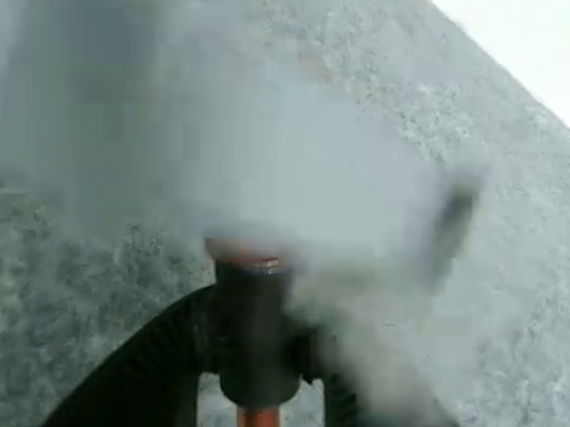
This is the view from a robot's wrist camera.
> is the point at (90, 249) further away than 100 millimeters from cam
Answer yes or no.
yes
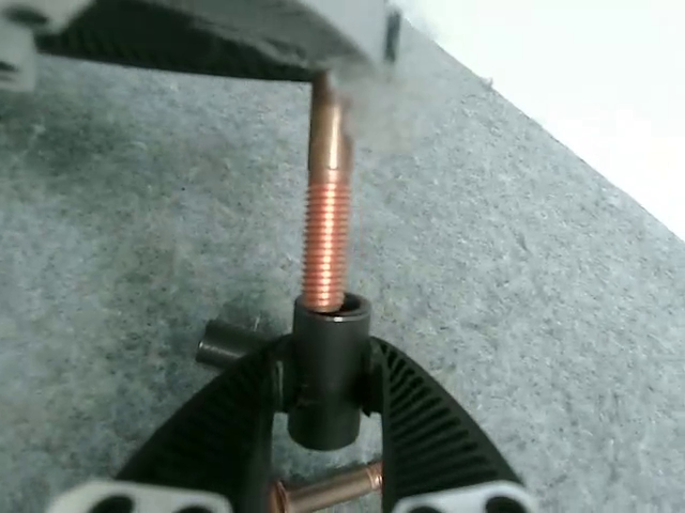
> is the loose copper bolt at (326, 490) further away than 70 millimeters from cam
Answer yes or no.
yes
